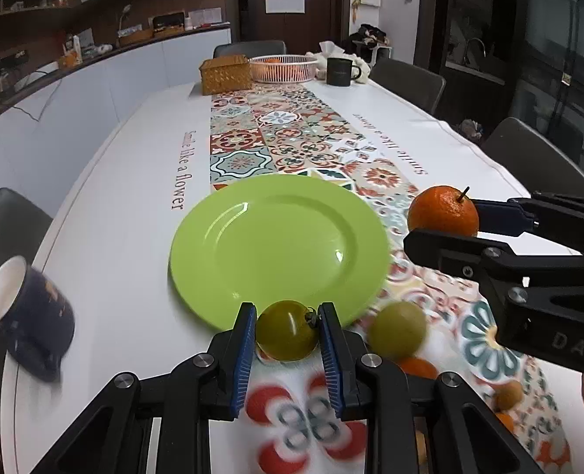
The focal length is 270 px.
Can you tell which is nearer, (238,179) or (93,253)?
(93,253)

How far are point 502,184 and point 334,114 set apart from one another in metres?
0.403

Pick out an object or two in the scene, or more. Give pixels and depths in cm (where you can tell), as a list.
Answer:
- patterned tile-print runner [290, 128]: 50.5 cm
- dark mug [340, 71]: 75.5 cm
- woven wicker box [226, 73]: 70.0 cm
- pinkish mesh basket [282, 67]

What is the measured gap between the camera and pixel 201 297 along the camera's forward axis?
0.716 ft

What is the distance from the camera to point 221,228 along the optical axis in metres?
0.292

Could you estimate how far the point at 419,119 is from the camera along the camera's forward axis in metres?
0.600

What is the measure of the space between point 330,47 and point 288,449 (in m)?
1.133

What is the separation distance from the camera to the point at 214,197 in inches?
12.25

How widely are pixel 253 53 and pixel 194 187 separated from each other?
1.085 meters

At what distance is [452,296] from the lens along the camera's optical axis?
0.773 ft

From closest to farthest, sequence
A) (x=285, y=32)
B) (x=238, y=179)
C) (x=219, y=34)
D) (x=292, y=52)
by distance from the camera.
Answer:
1. (x=238, y=179)
2. (x=219, y=34)
3. (x=285, y=32)
4. (x=292, y=52)

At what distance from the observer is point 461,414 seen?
5.1 cm

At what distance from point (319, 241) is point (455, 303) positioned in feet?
0.524

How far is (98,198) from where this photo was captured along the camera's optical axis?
1.182 feet

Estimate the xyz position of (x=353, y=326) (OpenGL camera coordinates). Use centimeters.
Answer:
(5.3, -7.7, -21.8)

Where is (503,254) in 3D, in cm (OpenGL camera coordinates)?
(8.3, -0.6, -8.1)

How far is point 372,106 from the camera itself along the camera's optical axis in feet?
2.098

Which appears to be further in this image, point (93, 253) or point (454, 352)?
point (93, 253)
